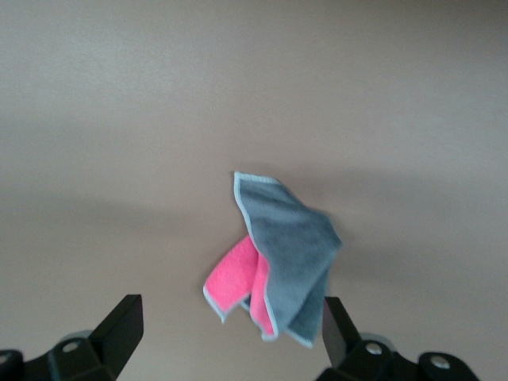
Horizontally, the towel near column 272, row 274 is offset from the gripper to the right.
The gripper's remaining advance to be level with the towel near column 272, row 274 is fifteen centimetres.
